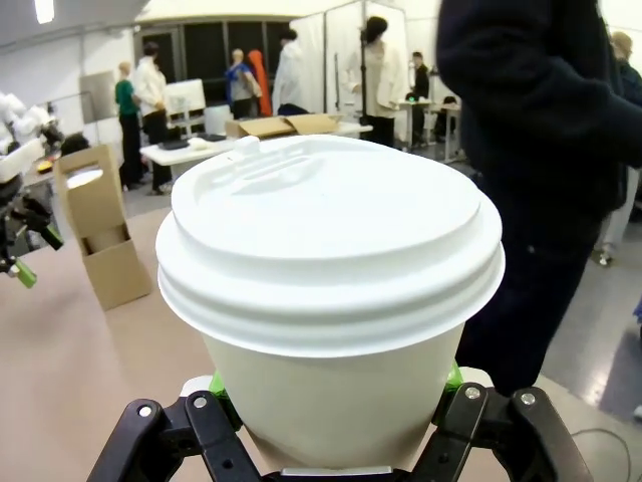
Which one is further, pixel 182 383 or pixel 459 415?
pixel 182 383

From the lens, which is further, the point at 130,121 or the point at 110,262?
the point at 130,121

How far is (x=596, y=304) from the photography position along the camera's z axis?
5.964ft

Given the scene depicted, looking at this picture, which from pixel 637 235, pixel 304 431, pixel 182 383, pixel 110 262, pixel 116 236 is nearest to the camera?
pixel 304 431

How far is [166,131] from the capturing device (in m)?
3.848

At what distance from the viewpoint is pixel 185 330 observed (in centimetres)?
43.7

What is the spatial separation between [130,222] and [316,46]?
4.819 metres

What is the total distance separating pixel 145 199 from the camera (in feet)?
12.704

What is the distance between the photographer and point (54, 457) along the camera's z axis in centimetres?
24.7

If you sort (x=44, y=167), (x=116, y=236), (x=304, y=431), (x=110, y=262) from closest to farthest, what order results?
1. (x=304, y=431)
2. (x=110, y=262)
3. (x=116, y=236)
4. (x=44, y=167)

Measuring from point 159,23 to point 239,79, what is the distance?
6.741 feet

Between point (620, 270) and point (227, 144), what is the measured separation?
2863 millimetres

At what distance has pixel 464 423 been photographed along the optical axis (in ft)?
0.273

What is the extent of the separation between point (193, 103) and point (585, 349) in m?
5.155

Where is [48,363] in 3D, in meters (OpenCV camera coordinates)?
(-0.356, 0.148, 0.367)

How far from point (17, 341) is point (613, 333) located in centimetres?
243.4

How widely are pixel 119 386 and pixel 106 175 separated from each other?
323 mm

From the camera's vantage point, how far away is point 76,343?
0.406m

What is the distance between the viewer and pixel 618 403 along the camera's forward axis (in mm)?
1147

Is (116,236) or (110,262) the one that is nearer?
(110,262)

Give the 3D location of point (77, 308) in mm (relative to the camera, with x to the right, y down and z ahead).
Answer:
(-379, 92, 478)

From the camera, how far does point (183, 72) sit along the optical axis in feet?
18.118

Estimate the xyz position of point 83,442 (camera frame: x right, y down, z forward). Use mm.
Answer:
(-235, 191, 272)
